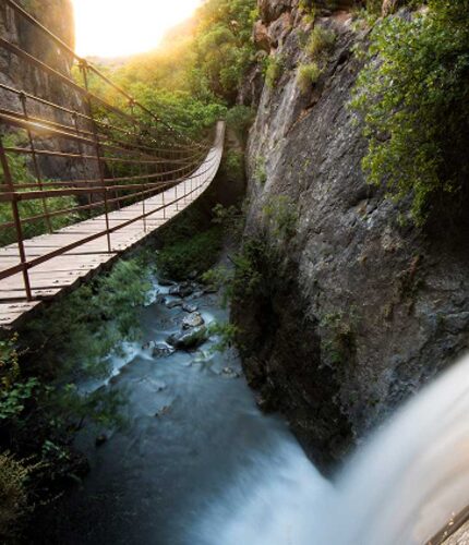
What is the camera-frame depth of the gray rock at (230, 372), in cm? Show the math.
Opposite edges: (220, 371), (241, 375)
Real span parallel to the image plane ~ 37.6 cm
Apparent span = sqrt((241 - 220)**2 + (375 - 371)**2) = 21 px
Focal length ~ 330 px
Distance = focal length * real span / apparent span = 330 * 37.6 / 21 = 590.9 cm
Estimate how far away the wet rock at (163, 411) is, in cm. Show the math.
Opposite edges: (156, 417), (170, 405)
Real span parallel to the image plane ~ 29.1 cm
Apparent span = sqrt((170 - 156)**2 + (417 - 405)**2) = 18 px
Distance = focal length * real span / apparent span = 330 * 29.1 / 18 = 533.5 cm
